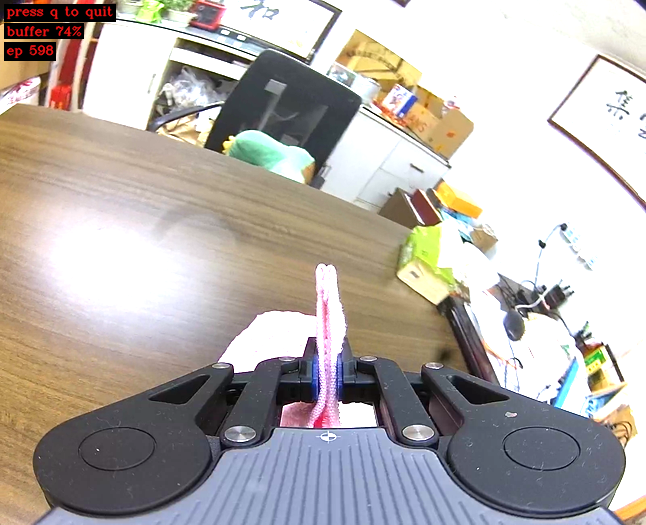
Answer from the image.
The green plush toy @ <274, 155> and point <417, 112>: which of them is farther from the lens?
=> point <417, 112>
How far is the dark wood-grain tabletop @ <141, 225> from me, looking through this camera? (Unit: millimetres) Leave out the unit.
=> 282
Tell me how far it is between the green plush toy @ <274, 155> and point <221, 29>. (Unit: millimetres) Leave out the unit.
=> 1061
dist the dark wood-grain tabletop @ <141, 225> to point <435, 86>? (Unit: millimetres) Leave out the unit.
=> 2195
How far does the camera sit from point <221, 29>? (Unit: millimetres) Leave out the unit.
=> 1143
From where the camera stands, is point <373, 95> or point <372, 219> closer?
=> point <372, 219>
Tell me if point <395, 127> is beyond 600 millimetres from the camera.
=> yep
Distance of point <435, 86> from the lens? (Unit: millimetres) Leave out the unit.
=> 1769
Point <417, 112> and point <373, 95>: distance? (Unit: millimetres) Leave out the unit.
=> 403
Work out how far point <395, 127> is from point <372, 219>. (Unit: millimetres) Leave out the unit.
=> 1118
